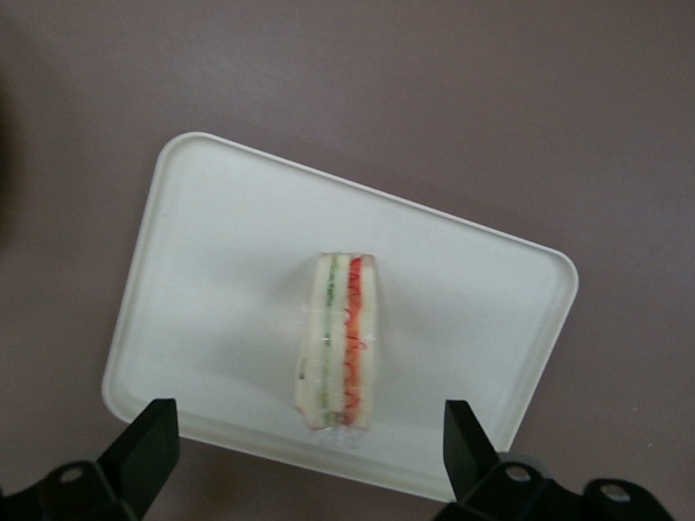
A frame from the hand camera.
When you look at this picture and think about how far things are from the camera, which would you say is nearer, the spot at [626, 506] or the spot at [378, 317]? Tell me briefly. That would be the spot at [626, 506].
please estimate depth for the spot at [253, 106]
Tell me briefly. Maybe 370 millimeters.
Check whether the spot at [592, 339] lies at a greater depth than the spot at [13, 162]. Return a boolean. true
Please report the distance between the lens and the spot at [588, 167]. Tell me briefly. Roughly 394 millimeters from the viewpoint.
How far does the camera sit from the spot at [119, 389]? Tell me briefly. Somewhere near 405 millimeters.
